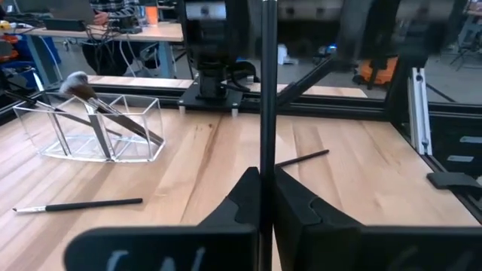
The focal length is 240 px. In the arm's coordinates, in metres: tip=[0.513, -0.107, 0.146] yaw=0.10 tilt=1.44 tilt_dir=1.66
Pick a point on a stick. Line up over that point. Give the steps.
Stick: at (266, 90)
Going straight down, the gripper lands at: (265, 180)
Offset right in the picture ~ -0.003 m
Offset up in the picture ~ -0.004 m
Picture right, in the arm's axes = (cos(yaw), sin(yaw)) = (cos(0.10), sin(0.10)) = (0.995, 0.100)
Picture up, in the arm's axes = (-sin(yaw), cos(yaw)) = (-0.100, 0.995)
Move = offset right * picture right + offset up * picture up = -0.003 * (0.995, 0.100) + (-0.004) * (-0.100, 0.995) = (-0.003, -0.004) m
New position = tip + move = (0.513, -0.107) + (-0.003, -0.004) = (0.510, -0.111) m
Length of the move = sqrt((-0.003)**2 + (-0.004)**2) = 0.005 m
Lined up already (within 0.02 m)? 0.005 < 0.02, so yes
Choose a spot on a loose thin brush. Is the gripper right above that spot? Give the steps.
Loose thin brush: at (79, 205)
Going straight down, the gripper lands at: (265, 180)
Offset right in the picture ~ -0.193 m
Offset up in the picture ~ 0.126 m (measured in the arm's xy plane; from this camera angle, the point appears below the landing spot)
Picture right, in the arm's axes = (cos(yaw), sin(yaw)) = (cos(0.10), sin(0.10)) = (0.995, 0.100)
Picture up, in the arm's axes = (-sin(yaw), cos(yaw)) = (-0.100, 0.995)
Move = offset right * picture right + offset up * picture up = -0.193 * (0.995, 0.100) + 0.126 * (-0.100, 0.995) = (-0.205, 0.106) m
New position = tip + move = (0.513, -0.107) + (-0.205, 0.106) = (0.308, -0.001) m
Length of the move = sqrt((-0.205)**2 + 0.106**2) = 0.231 m
Lined up (within 0.02 m)? 0.231 >= 0.02, so no
